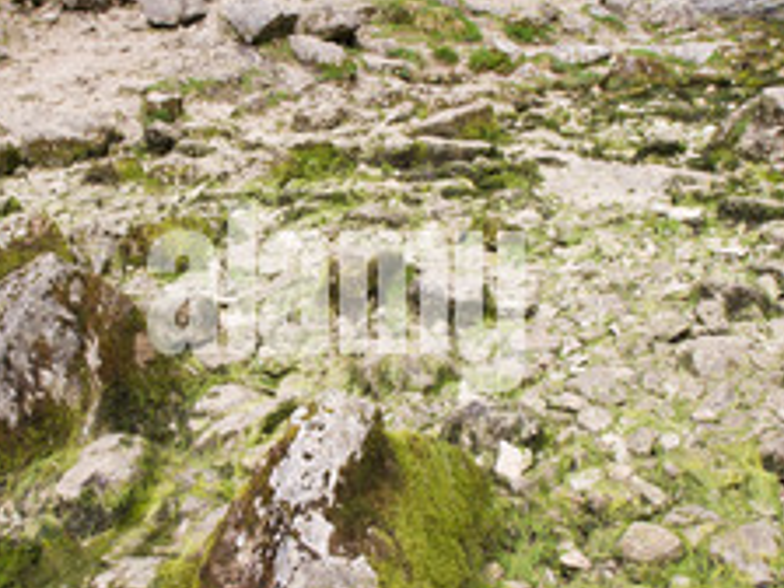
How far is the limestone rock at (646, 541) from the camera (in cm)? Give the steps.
Edges: (617, 545), (683, 546)
Real span ≈ 22.5 cm
Span in the image = √((683 - 617)² + (546 - 545)²) = 66 px
Focal length ≈ 850 px
Distance from the camera = focal length · real span / span in the image = 850 · 22.5 / 66 = 289.8 cm
